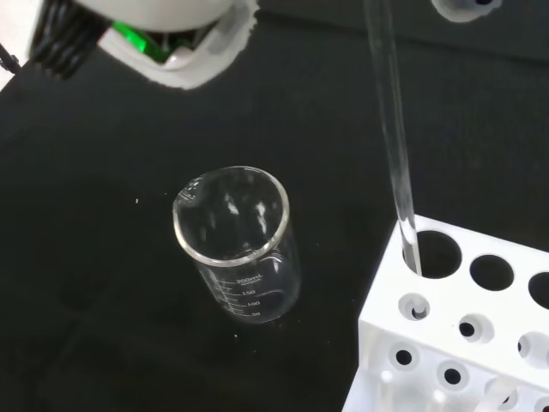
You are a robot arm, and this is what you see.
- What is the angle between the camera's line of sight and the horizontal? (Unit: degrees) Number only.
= 56
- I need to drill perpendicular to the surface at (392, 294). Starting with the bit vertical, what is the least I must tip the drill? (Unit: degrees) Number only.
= 1
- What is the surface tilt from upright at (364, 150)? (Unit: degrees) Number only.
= 90
